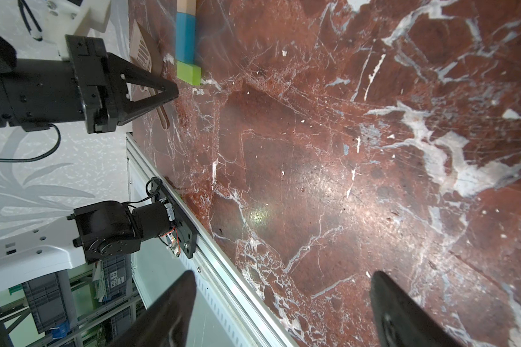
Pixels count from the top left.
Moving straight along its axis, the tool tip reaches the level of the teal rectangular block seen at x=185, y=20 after 283 mm.
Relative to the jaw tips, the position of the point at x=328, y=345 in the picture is lower.
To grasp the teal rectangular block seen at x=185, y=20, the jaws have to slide left.
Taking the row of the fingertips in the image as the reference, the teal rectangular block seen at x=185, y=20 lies above it.
